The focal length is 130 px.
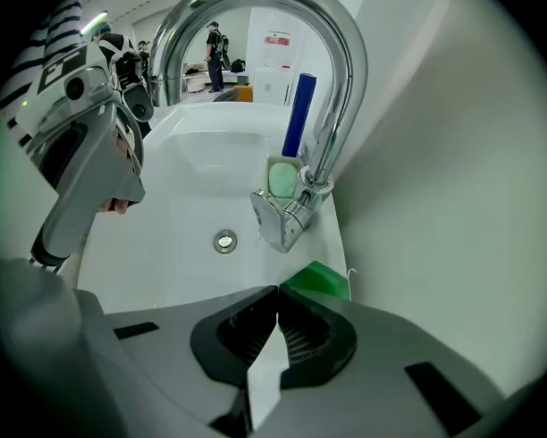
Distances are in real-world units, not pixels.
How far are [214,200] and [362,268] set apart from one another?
0.452 metres

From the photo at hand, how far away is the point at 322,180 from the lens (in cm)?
13.4

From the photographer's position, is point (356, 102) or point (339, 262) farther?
point (339, 262)

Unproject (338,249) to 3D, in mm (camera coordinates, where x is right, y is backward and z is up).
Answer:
(95, -184, -46)

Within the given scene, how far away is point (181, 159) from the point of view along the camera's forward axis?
0.387 meters

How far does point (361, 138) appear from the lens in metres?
0.302

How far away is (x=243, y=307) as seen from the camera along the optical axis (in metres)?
0.073

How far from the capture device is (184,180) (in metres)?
0.403

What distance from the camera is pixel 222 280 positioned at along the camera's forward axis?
0.306 meters

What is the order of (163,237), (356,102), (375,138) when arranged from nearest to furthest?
1. (356,102)
2. (375,138)
3. (163,237)

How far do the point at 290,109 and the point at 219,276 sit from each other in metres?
0.620

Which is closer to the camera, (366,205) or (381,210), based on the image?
(381,210)

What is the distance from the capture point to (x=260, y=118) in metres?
0.398

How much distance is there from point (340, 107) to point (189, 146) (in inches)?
18.67

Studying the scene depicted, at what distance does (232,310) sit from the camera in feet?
0.221

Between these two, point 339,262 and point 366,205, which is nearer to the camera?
point 339,262

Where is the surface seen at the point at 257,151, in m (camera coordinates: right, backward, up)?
(-0.049, -0.384, 0.205)

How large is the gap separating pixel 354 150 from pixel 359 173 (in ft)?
0.270

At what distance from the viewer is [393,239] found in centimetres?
20.7

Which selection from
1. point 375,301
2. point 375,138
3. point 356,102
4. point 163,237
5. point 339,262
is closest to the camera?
point 356,102

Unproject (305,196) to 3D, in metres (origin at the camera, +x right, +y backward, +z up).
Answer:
(0.037, -0.152, 0.026)

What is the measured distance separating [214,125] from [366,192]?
0.492 m

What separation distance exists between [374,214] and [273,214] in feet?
0.928
